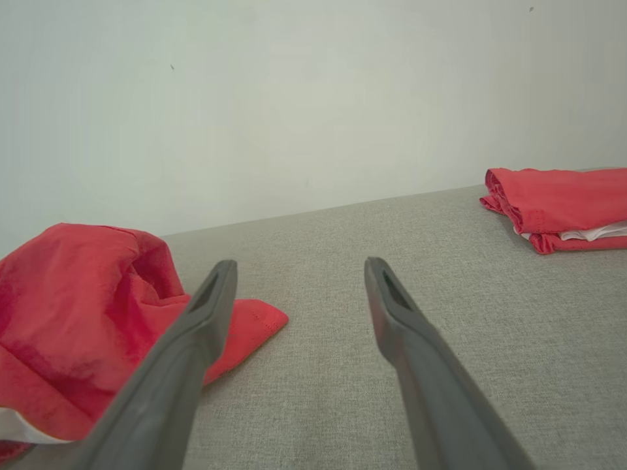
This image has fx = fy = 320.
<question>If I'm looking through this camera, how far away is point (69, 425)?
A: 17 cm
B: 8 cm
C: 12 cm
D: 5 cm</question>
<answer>A</answer>
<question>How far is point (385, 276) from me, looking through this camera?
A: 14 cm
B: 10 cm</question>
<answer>B</answer>
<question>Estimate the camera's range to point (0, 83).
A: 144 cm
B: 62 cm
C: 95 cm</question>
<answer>B</answer>
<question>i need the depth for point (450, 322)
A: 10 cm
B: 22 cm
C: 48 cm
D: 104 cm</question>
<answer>B</answer>
